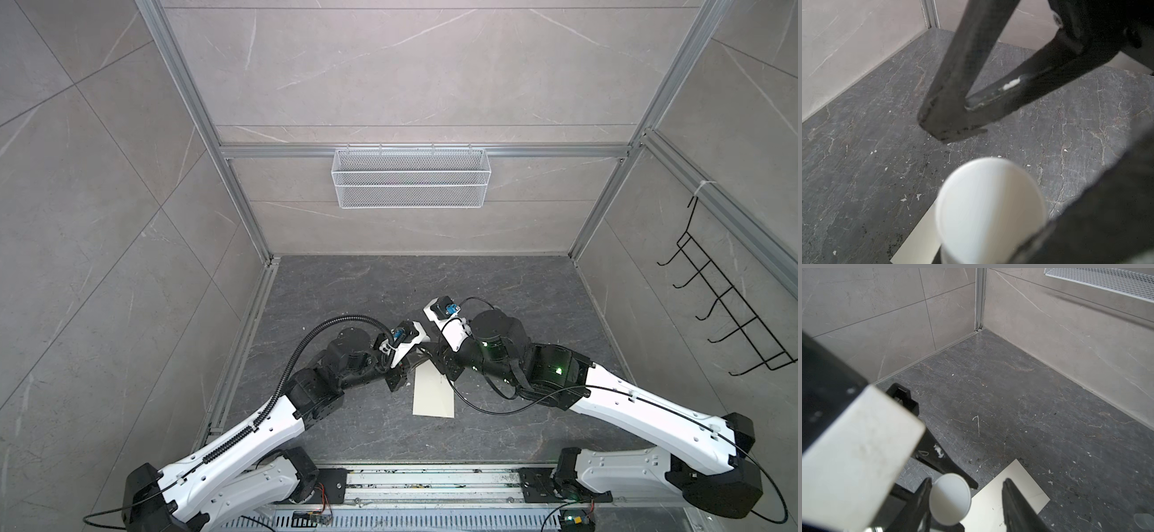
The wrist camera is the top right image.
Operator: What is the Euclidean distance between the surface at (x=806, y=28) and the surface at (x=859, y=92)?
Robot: 166 millimeters.
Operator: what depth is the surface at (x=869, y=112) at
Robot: 556 millimeters.
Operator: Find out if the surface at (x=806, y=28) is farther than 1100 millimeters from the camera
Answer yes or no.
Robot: No.
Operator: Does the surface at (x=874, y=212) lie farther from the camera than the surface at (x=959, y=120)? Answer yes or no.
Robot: Yes.
